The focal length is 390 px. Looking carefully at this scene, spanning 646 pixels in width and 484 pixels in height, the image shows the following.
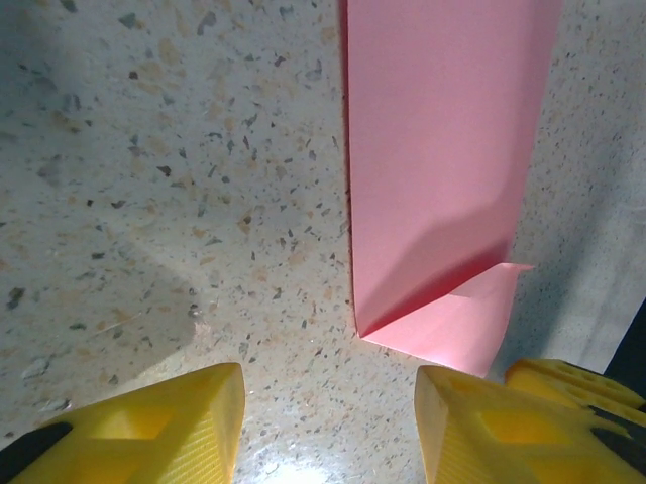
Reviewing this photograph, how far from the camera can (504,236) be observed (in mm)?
186

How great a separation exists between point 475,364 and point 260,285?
167 millimetres

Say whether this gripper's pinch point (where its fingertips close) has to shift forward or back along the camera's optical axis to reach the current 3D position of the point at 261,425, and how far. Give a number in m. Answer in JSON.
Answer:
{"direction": "forward", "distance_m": 0.034}

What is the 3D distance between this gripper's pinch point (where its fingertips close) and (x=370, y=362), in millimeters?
65

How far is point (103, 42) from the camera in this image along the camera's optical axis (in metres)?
0.066

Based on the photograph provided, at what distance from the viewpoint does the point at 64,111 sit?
66mm

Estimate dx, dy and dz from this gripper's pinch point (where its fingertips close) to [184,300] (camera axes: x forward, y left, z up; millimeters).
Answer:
(0, 34, 20)

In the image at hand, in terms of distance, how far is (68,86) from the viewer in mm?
65

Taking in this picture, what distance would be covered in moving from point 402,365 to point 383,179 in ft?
0.295

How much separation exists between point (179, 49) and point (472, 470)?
0.288 feet

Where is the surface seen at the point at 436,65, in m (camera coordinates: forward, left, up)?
(0.117, -0.034, 0.053)

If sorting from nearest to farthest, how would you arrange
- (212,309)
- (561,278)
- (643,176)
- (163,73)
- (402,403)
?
(163,73), (212,309), (402,403), (561,278), (643,176)

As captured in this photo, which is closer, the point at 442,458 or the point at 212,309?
the point at 442,458

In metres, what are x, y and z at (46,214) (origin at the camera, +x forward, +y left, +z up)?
(0.070, 0.049, 0.005)

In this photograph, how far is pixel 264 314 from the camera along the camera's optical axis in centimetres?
11.1

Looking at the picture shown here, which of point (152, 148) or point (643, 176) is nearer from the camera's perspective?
point (152, 148)

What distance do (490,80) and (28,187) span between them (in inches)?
5.37

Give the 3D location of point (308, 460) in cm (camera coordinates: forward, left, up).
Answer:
(15.2, 0.6, -8.5)

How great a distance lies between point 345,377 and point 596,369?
0.482 metres

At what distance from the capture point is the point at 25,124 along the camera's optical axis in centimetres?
6.3

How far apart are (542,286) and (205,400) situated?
0.774 ft

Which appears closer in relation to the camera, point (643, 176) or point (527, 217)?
point (527, 217)

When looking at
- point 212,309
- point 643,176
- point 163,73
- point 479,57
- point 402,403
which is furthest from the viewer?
point 643,176

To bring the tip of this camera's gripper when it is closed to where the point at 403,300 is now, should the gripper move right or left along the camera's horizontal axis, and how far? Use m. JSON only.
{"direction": "right", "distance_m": 0.030}

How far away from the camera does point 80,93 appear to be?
0.066 m

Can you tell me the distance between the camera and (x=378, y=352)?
0.155 m

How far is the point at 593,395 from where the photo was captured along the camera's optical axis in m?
0.192
